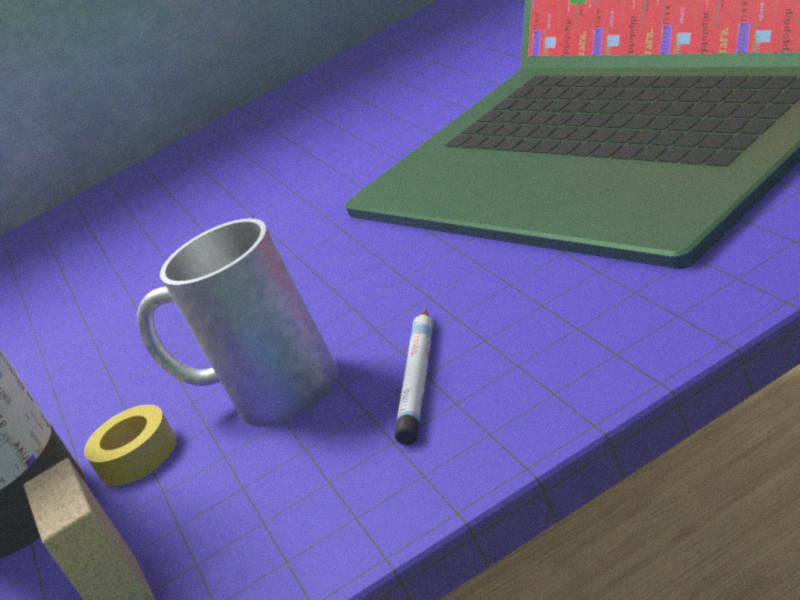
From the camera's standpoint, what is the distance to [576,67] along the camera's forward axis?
3.126ft

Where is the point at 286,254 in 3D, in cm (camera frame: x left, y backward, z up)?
(8.6, -89.7, 3.4)

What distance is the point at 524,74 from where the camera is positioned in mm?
986

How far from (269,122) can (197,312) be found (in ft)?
1.825

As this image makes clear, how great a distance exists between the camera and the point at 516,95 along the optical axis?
0.950m

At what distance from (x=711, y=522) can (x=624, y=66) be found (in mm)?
758

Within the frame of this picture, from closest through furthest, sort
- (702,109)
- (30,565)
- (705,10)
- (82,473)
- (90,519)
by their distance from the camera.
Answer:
(90,519) → (30,565) → (82,473) → (702,109) → (705,10)

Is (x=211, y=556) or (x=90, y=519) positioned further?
(x=211, y=556)

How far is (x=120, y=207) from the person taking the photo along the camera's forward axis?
1.145m

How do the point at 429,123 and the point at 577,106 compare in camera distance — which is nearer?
the point at 577,106

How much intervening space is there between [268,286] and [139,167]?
0.613 meters

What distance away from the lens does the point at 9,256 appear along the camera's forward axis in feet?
3.777

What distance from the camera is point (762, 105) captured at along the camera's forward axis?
768 mm

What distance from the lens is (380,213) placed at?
0.868 metres

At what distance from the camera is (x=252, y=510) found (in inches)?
24.89

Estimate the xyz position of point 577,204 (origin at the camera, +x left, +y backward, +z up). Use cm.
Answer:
(-11.3, -75.4, 6.1)

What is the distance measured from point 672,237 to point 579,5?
13.27 inches

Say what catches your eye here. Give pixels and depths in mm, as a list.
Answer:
- laptop [615, 132]: 822 mm
